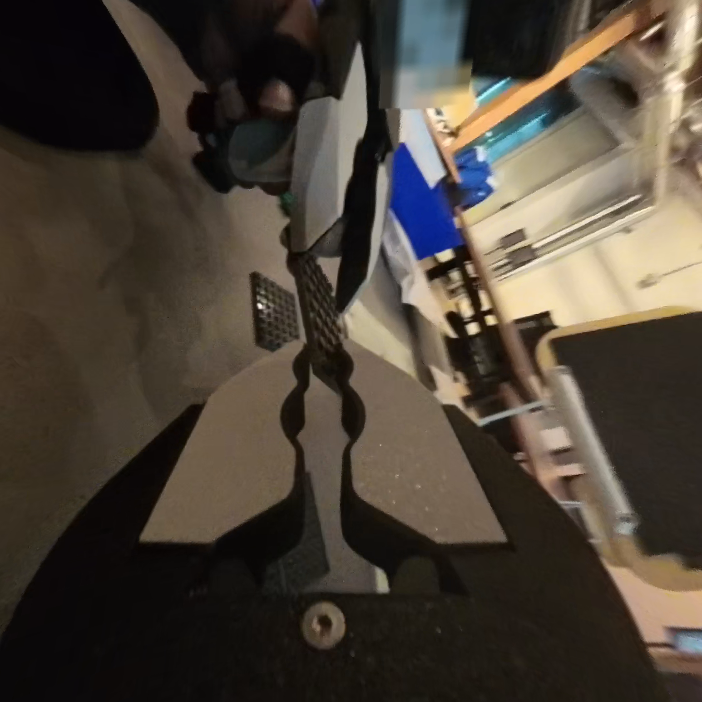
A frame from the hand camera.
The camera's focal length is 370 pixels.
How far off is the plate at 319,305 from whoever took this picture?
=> The camera is 0.140 meters from the plate at 319,305.
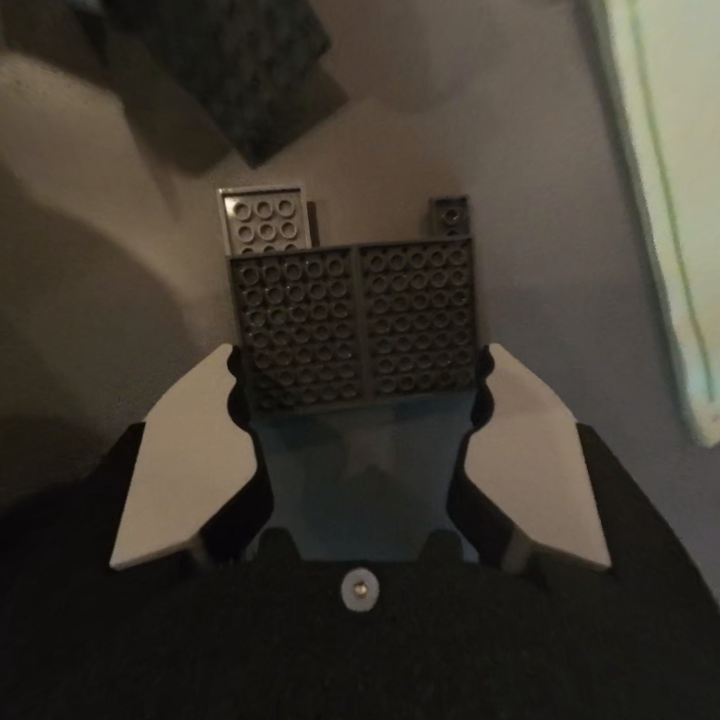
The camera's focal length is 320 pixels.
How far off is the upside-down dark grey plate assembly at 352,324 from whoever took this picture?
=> The camera is 0.129 meters from the upside-down dark grey plate assembly at 352,324.
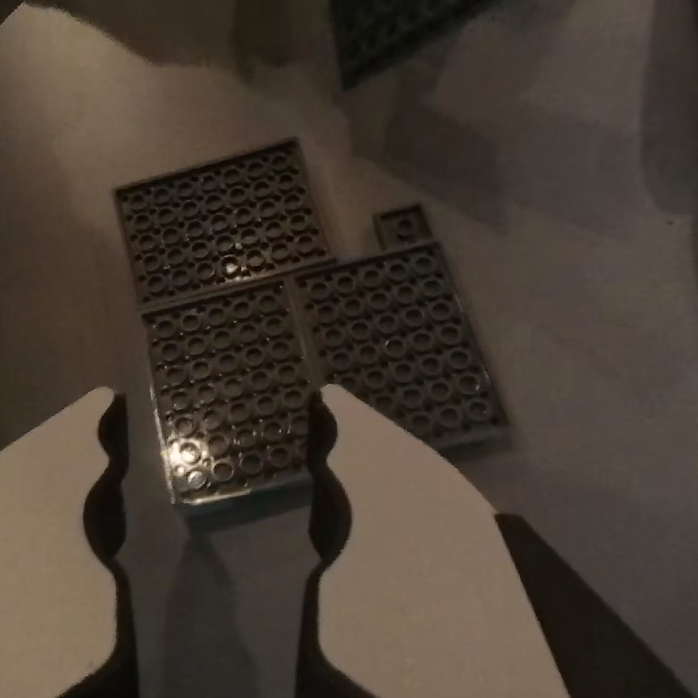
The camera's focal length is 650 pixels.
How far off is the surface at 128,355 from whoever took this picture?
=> The camera is 0.206 meters from the surface at 128,355.
